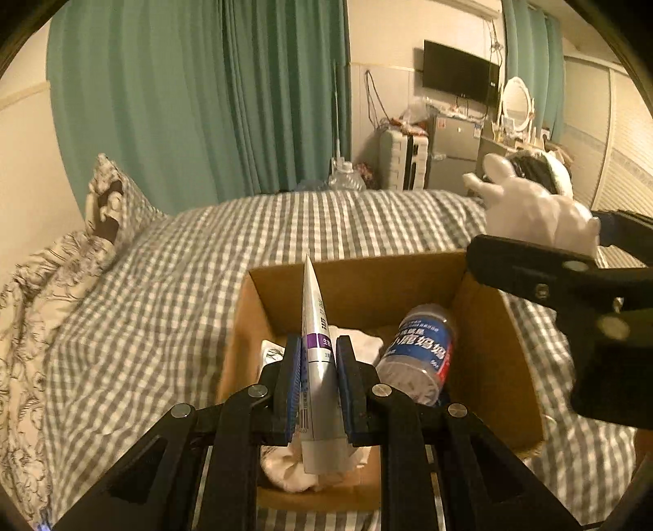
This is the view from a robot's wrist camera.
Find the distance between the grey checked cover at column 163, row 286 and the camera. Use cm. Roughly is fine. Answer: It's about 34 centimetres away.
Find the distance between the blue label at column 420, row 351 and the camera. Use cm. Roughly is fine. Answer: It's about 18 centimetres away.
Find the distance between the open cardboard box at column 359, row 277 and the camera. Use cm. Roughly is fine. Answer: It's about 23 centimetres away.
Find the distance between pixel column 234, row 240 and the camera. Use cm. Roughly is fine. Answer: It's about 41 centimetres away.
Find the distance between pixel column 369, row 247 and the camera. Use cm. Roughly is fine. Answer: It's about 37 centimetres away.
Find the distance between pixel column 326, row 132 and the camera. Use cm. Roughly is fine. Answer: It's about 183 centimetres away.
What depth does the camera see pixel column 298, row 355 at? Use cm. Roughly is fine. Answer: The depth is 10 centimetres.
